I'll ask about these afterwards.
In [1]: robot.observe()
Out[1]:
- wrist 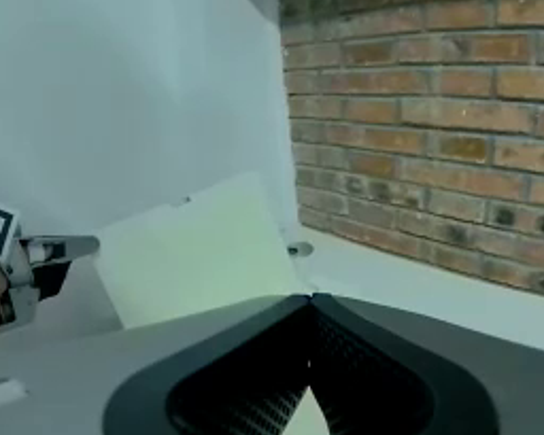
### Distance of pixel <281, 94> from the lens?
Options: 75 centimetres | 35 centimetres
75 centimetres

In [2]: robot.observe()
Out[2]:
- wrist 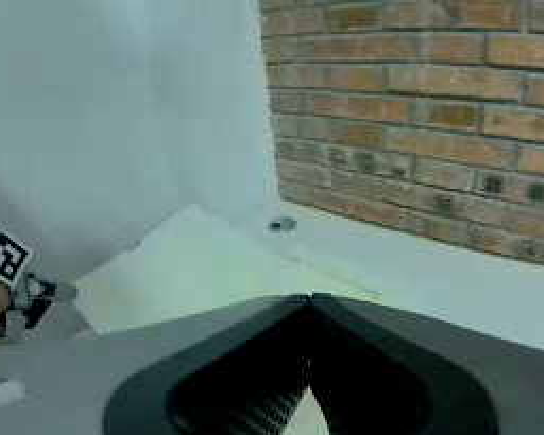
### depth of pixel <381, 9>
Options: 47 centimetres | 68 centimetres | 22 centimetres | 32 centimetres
47 centimetres

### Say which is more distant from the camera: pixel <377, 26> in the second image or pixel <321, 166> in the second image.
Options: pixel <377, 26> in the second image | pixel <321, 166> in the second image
pixel <321, 166> in the second image

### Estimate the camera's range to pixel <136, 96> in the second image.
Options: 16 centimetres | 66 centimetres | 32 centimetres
66 centimetres

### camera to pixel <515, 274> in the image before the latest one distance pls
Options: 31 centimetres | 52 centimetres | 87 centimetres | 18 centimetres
52 centimetres

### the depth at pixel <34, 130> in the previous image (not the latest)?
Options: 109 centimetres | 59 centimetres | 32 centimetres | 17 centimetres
59 centimetres

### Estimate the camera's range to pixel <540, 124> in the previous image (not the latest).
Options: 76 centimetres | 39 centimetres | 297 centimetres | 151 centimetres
39 centimetres

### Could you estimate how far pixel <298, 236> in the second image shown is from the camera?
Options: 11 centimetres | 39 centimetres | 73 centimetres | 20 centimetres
73 centimetres

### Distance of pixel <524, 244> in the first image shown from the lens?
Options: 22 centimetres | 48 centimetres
48 centimetres

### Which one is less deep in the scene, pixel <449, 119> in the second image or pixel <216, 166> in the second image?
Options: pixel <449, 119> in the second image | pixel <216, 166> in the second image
pixel <449, 119> in the second image

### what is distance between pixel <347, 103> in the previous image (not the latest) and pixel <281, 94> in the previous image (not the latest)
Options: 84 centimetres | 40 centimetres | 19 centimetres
19 centimetres

